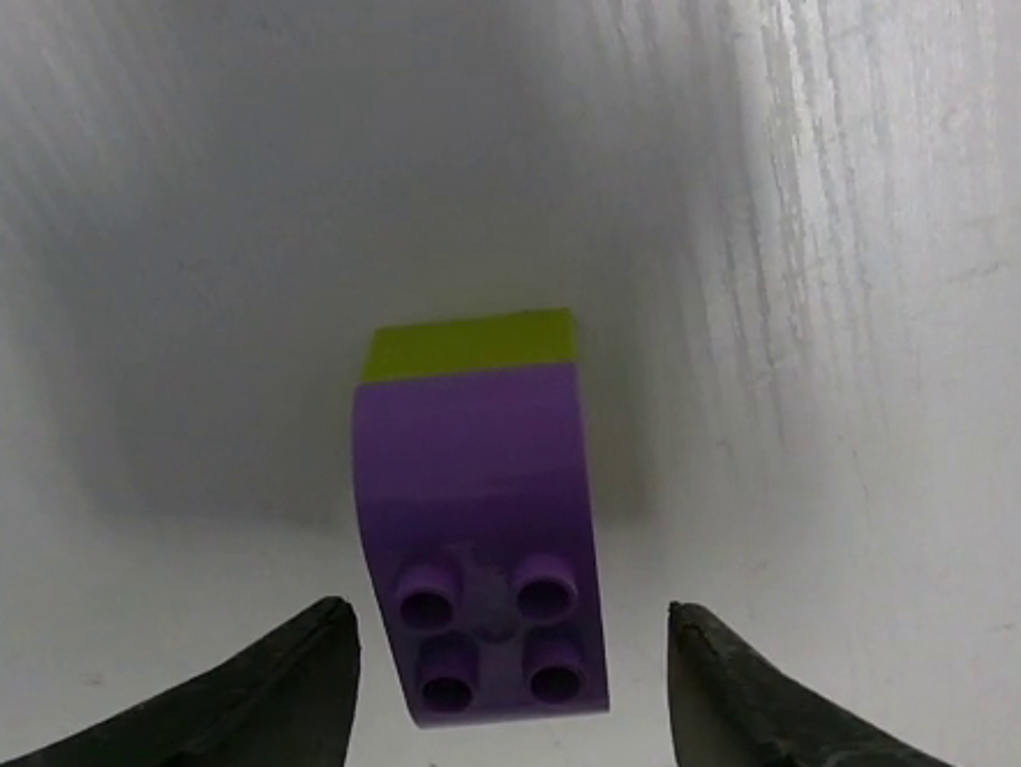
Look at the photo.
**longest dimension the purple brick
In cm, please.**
5.4cm.

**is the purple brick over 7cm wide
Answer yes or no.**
No.

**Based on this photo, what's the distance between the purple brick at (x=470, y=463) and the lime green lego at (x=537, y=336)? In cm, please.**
2.6cm.

